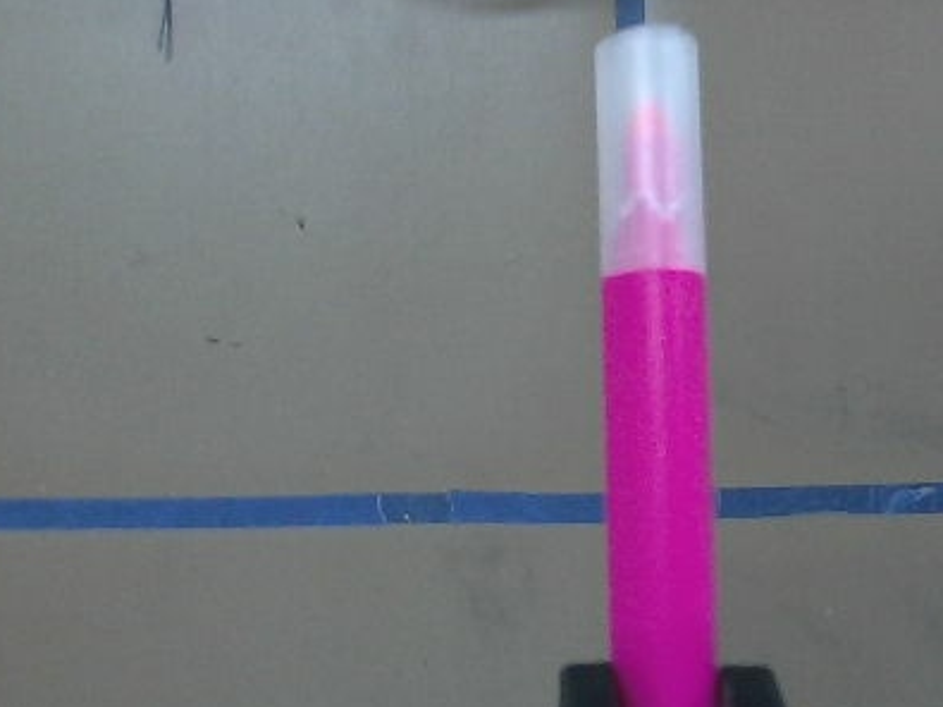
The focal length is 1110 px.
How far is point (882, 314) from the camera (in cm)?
37.1
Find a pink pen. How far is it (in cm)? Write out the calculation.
Location: (645, 65)
Edges: (608, 471), (710, 468)
Span in pixels = √((710 - 608)² + (471 - 468)²) = 102 px
True span ≈ 1.4 cm
Distance = focal length × true span / span in pixels = 1110 × 1.4 / 102 = 15.2 cm
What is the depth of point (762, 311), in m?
0.370
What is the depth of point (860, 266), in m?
0.372
